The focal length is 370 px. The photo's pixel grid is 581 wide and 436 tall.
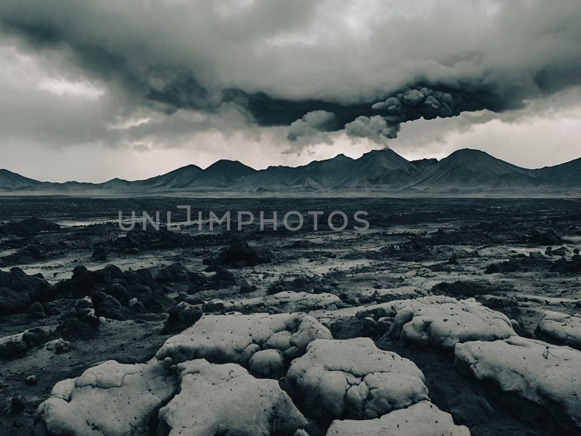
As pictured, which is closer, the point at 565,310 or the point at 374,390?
the point at 374,390

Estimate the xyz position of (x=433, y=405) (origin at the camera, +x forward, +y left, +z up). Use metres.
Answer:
(5.67, -1.99, -2.69)

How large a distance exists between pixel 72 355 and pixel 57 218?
42.3 metres

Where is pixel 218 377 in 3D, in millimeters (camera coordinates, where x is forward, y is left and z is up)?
(6031, 1208, -2626)

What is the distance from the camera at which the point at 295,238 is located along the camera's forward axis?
87.5 feet

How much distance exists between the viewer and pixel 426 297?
1036 centimetres

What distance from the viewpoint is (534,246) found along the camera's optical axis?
22.5 meters

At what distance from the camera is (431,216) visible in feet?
153

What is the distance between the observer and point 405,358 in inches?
287

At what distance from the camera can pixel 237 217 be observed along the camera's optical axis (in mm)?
45982

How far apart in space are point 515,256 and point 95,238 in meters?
24.7

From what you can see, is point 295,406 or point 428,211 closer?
point 295,406

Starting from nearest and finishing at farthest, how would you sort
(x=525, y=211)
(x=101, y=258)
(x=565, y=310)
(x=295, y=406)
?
(x=295, y=406)
(x=565, y=310)
(x=101, y=258)
(x=525, y=211)

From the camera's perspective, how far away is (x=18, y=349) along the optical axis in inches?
286

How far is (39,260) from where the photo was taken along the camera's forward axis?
17.6 meters

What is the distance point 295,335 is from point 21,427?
15.9 ft

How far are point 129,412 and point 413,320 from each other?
589 centimetres

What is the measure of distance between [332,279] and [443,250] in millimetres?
9159

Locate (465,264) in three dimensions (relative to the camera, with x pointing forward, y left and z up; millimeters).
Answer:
(17887, -7641, -2067)

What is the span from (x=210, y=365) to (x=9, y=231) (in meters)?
27.6

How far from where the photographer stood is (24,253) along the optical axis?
58.6 feet

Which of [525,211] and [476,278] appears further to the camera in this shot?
[525,211]

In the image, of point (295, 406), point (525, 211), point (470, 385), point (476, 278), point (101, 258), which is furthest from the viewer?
point (525, 211)
